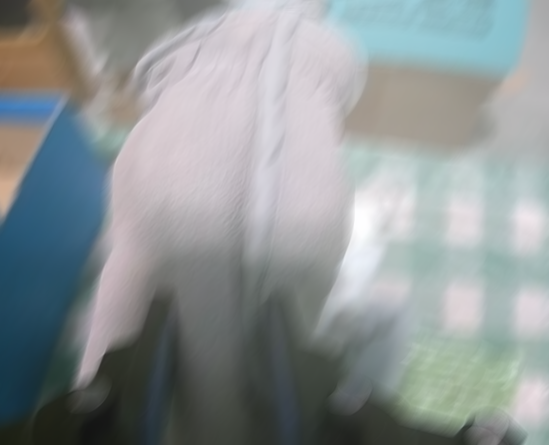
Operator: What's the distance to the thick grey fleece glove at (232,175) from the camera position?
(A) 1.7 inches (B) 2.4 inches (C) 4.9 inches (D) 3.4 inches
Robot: C
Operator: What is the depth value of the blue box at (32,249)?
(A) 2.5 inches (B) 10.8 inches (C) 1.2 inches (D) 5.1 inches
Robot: B
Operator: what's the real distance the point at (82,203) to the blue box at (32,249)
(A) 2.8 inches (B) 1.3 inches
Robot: A
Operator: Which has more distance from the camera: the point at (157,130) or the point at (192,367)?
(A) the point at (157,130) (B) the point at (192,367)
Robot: A
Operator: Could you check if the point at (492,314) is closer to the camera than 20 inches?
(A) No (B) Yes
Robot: B
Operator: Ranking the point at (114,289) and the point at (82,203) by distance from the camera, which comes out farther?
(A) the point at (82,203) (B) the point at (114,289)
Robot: A
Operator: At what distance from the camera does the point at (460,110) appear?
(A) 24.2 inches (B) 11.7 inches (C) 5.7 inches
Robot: A
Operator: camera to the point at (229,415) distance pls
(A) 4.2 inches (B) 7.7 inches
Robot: A
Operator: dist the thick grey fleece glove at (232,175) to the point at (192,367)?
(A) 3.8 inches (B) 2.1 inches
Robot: B
